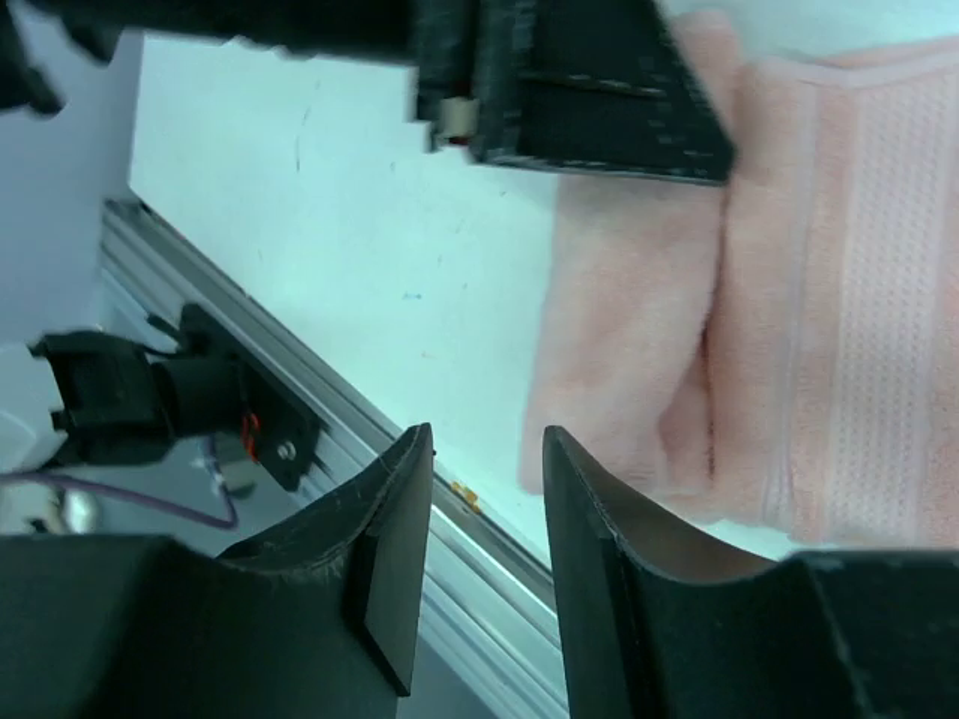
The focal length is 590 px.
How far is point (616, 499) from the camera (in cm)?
9.5
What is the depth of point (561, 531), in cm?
10.4
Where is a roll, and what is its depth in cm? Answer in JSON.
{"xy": [618, 345], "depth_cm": 20.4}
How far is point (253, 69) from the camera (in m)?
0.43
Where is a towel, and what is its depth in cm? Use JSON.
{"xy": [781, 298], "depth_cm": 21.5}
